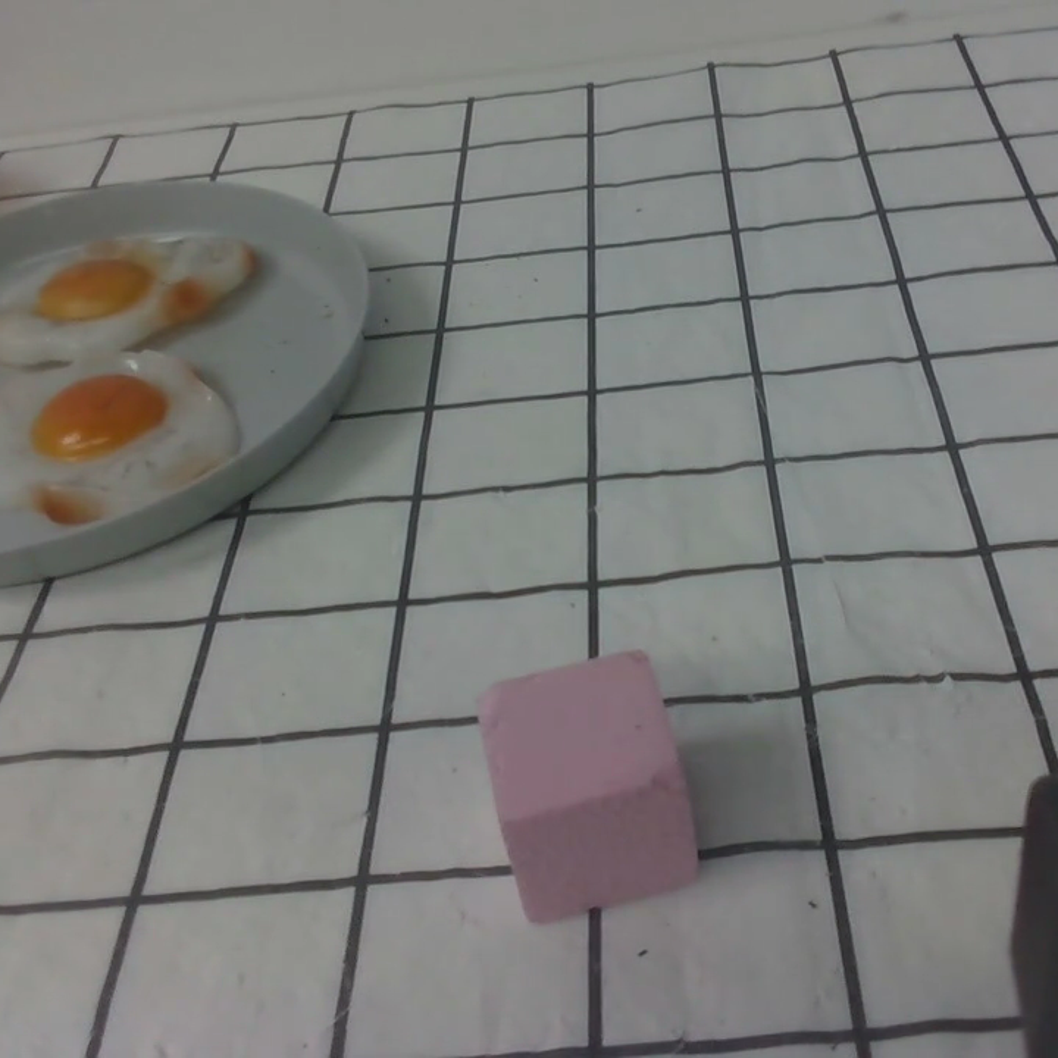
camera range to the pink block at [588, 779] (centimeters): 24
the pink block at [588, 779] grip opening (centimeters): 3
